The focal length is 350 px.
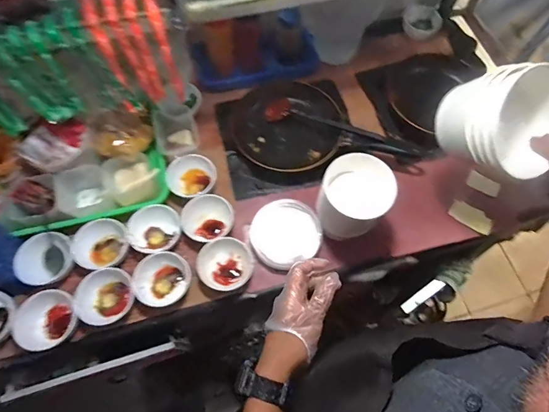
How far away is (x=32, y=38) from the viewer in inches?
16.80

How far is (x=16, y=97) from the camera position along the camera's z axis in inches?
19.85

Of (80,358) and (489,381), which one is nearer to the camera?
(489,381)

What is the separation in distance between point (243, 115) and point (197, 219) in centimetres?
27.6

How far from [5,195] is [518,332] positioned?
77.4 centimetres

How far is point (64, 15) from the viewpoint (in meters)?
0.44

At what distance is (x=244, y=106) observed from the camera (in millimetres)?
799

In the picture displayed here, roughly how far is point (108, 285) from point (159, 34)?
17.34 inches

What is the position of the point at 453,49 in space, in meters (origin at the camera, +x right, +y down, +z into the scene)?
(0.470, -0.412, 0.905)

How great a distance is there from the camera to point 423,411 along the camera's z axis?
244 millimetres

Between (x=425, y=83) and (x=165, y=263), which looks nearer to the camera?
(x=165, y=263)

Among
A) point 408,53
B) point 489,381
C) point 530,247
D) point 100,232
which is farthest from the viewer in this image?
point 530,247

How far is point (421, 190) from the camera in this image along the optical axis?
0.73 metres

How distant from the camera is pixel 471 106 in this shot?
45.1 cm

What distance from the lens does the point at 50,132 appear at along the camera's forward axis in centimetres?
59.6

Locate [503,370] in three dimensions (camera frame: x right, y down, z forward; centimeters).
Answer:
(16.5, 11.8, 24.9)

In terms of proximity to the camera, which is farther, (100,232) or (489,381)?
(100,232)

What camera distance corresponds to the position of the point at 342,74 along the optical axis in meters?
0.86

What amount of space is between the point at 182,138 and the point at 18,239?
1.187 ft

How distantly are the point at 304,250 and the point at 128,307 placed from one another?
330 mm

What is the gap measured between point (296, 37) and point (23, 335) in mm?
821

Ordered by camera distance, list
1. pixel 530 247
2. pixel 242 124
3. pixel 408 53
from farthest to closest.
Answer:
pixel 530 247 → pixel 408 53 → pixel 242 124

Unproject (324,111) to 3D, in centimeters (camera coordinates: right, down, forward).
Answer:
(11.1, -21.1, 77.2)
